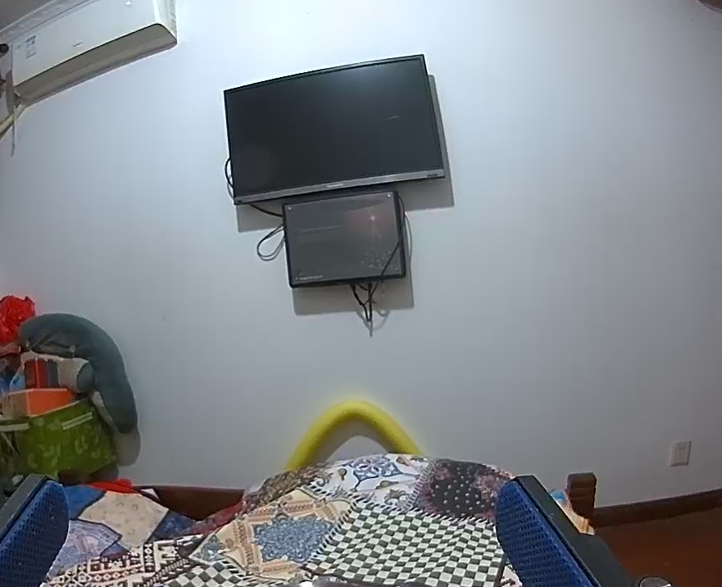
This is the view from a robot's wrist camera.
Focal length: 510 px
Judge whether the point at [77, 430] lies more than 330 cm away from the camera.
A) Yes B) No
B
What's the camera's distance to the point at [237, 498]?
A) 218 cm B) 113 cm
B
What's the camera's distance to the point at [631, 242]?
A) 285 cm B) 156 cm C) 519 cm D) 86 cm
B
